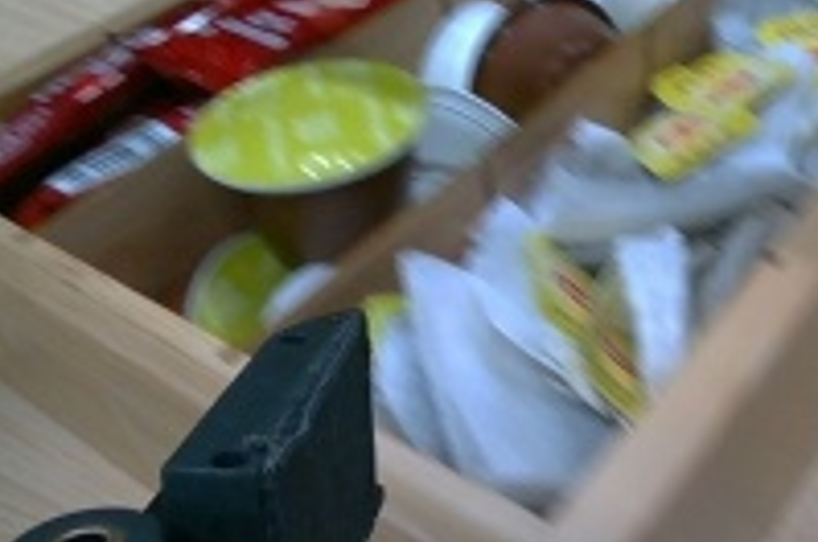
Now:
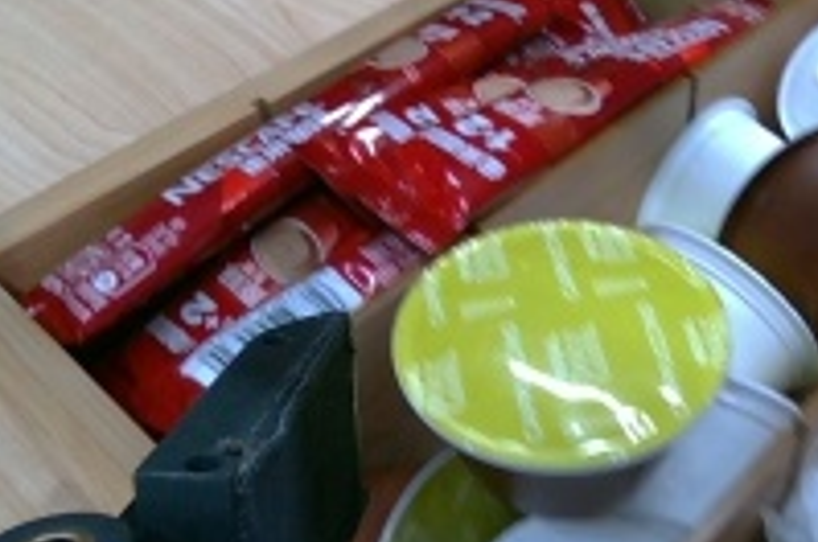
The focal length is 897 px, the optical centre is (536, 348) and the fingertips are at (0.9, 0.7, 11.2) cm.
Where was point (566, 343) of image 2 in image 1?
[309, 122]
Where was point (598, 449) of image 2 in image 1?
[328, 173]
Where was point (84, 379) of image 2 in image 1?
out of view
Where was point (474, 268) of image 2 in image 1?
[252, 93]
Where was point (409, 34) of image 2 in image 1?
out of view
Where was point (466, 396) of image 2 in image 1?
[237, 158]
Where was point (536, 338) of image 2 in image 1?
[289, 122]
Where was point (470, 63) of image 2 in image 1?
out of view
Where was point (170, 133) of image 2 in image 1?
[37, 59]
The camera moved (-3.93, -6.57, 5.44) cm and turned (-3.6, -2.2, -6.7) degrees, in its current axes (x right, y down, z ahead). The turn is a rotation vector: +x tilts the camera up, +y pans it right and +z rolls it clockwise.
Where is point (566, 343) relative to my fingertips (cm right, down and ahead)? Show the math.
Match in image 1: (309, 122)
Lens distortion: small
Corrected for the turn = (309, 122) rotated by (3.6, 2.2, 6.7) degrees = (373, 40)
Disparity in y = 40 − 343 = -303 px
Pixels from centre = 40 − 348 = -308 px
Depth = (focal length × move down − pixels from centre × move ahead) / disparity = (897 × (-6.57) − (-308) × 5.44) / (-303) = (-5893.29 − (-1675.52)) / (-303) = -4217.77 / (-303) = 13.9 cm
Right of the camera = (x − centre x) × depth / focal length = (566 − 536) × 13.9 / 897 = 0.5 cm
Down from the camera = (y − centre y) × depth / focal length = (343 − 348) × 13.9 / 897 = -0.1 cm
Offset = (right, down, depth) − fingertips = (0.5, -0.1, 13.9) − (0.9, 0.7, 11.2) = (-0.4, -0.8, 2.7) cm
Between the fingers? no
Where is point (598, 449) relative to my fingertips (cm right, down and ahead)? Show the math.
Match in image 1: (328, 173)
Lens distortion: small
Corrected for the turn = (328, 173) rotated by (3.6, 2.2, 6.7) degrees = (386, 94)
Disparity in y = 94 − 449 = -355 px
Pixels from centre = 94 − 348 = -254 px
Depth = (focal length × move down − pixels from centre × move ahead) / disparity = (897 × (-6.57) − (-254) × 5.44) / (-355) = (-5893.29 − (-1381.76)) / (-355) = -4511.53 / (-355) = 12.7 cm
Right of the camera = (x − centre x) × depth / focal length = (598 − 536) × 12.7 / 897 = 0.9 cm
Down from the camera = (y − centre y) × depth / focal length = (449 − 348) × 12.7 / 897 = 1.4 cm
Offset = (right, down, depth) − fingertips = (0.9, 1.4, 12.7) − (0.9, 0.7, 11.2) = (0.0, 0.7, 1.5) cm
Between the fingers? maybe
